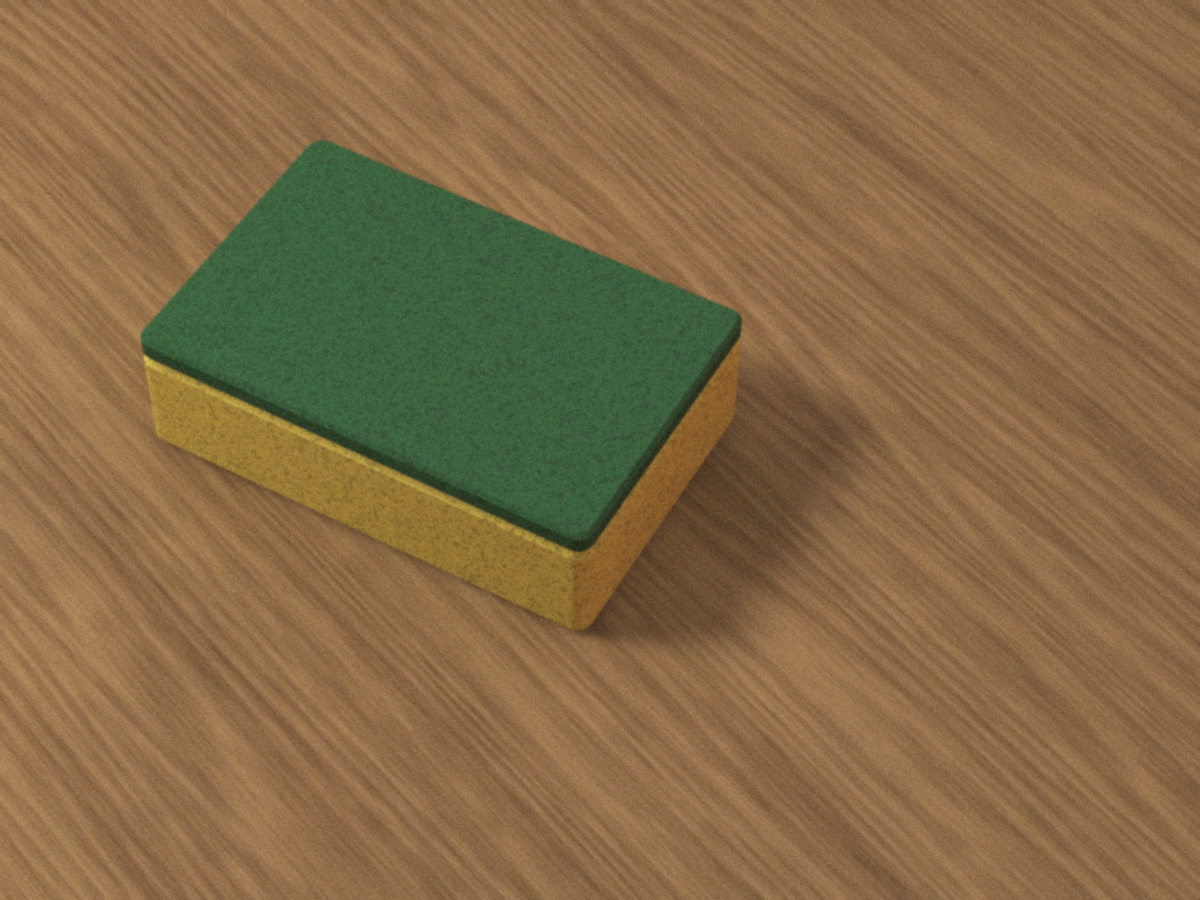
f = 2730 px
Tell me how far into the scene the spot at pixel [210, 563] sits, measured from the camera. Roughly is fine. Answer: 606mm
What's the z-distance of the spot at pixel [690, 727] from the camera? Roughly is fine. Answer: 581mm
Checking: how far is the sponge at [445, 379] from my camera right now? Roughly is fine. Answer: 595mm
